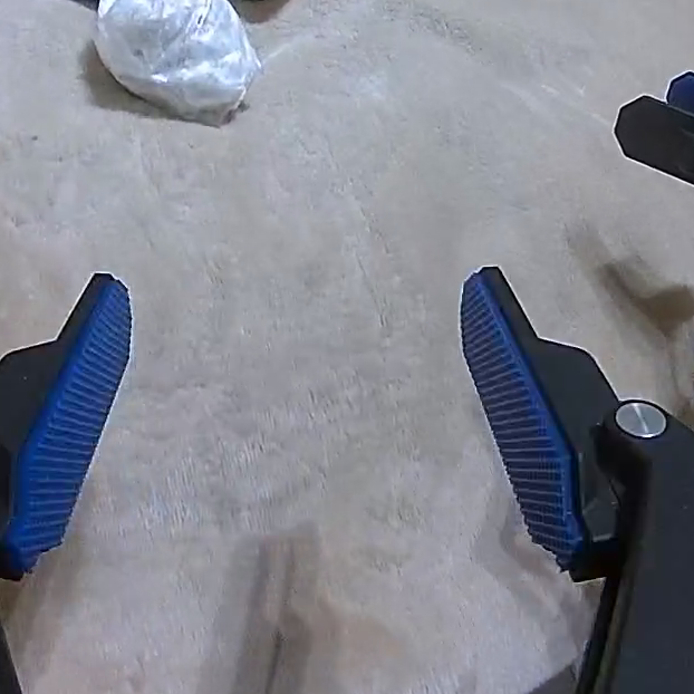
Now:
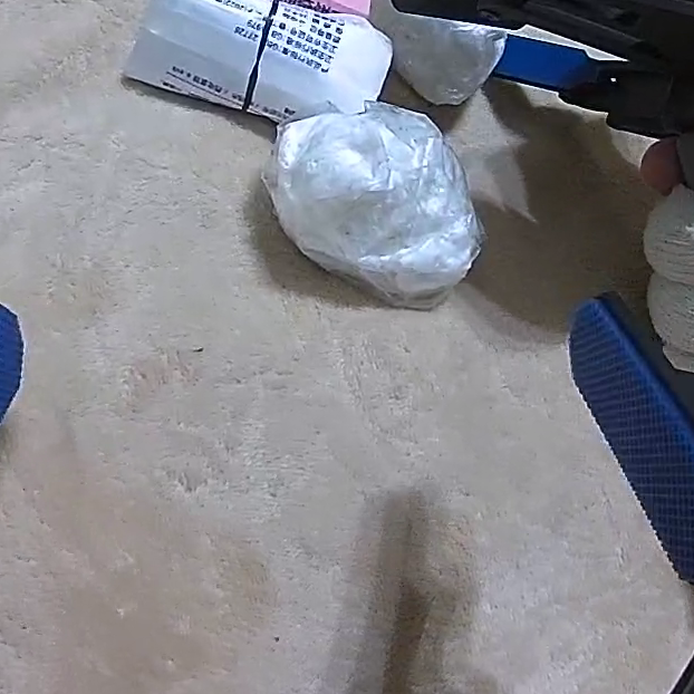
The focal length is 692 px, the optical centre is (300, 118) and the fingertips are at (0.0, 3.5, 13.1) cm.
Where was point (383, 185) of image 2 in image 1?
[159, 15]
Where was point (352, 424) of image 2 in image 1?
[141, 190]
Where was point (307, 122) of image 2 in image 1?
out of view
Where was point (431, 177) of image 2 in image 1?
[202, 15]
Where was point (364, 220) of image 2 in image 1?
[151, 44]
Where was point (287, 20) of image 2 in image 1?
out of view
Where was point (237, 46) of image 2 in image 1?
out of view
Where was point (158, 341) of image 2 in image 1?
[7, 132]
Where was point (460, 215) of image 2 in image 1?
[233, 49]
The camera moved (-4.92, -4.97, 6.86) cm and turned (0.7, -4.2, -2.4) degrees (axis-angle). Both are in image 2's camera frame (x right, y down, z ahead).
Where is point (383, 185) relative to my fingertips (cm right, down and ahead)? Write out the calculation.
Same point in image 1: (159, 15)
Lens distortion: small
Corrected for the turn = (159, 15) rotated by (-0.7, 4.2, 2.4) degrees = (216, 20)
Shift in x = 216 - 383 = -167 px
Pixels from centre = 216 - 300 = -84 px
Depth = (focal length × move right - pixels from centre × move ahead) / shift = (692 × (-4.92) - (-84) × 6.86) / (-167) = (-3404.64 - (-576.24)) / (-167) = -2828.4 / (-167) = 16.9 cm
Right of the camera = (x - centre x) × depth / focal length = (383 - 300) × 16.9 / 692 = 2.0 cm
Down from the camera = (y - centre y) × depth / focal length = (185 - 118) × 16.9 / 692 = 1.6 cm
From the fingertips = (right, down, depth) - fingertips = (2.0, 1.6, 16.9) - (0.0, 3.5, 13.1) = (2.0, -1.9, 3.8) cm
Would the fingertips close on that exact spot? no
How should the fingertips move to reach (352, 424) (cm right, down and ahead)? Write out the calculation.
Same point in image 1: (141, 190)
Lens distortion: too large to triangulate
Depth by eye ≈ 15.6 cm
Right of the camera ≈ 1.2 cm
Down from the camera ≈ 7.4 cm
From the fingertips = (right, down, depth) - fingertips = (1.2, 7.4, 15.6) - (0.0, 3.5, 13.1) = (1.2, 3.9, 2.5) cm
Would the fingertips close on that exact spot? no
